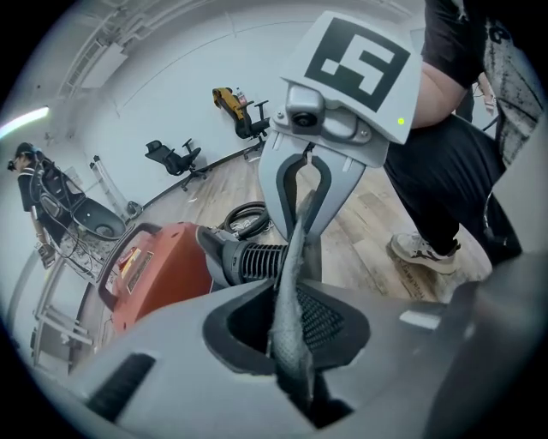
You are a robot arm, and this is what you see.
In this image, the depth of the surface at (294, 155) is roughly 108 millimeters.
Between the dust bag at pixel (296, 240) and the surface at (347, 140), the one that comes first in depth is the surface at (347, 140).
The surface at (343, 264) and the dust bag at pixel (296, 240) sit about 442 millimeters from each other.
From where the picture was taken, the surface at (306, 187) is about 903 millimeters away.
